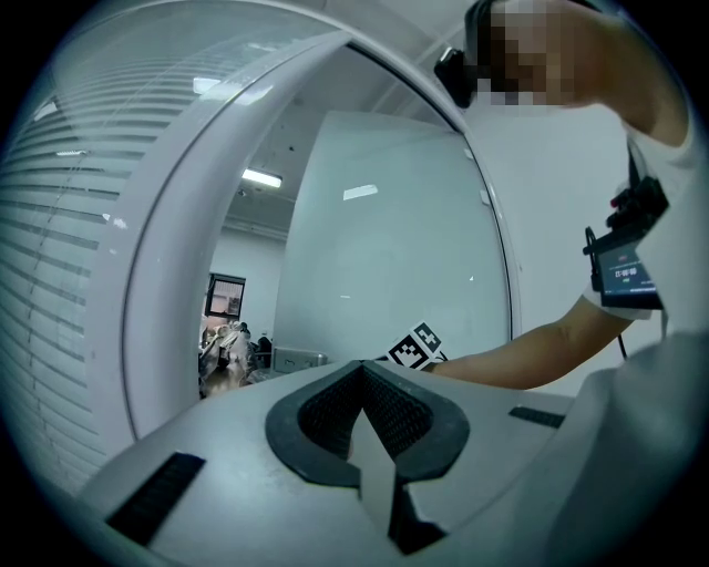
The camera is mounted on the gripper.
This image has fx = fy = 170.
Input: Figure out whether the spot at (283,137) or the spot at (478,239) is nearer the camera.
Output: the spot at (478,239)
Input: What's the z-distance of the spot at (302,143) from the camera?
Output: about 72.5 inches
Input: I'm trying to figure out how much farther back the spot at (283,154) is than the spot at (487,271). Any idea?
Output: about 57.5 inches
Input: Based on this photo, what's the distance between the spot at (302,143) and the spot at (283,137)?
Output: about 11.2 inches
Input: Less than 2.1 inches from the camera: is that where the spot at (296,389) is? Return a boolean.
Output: false
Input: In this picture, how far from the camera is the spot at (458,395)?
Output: about 2.4 inches
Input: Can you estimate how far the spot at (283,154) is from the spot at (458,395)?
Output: about 116.0 inches
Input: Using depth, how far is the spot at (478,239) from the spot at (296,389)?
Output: about 28.0 inches
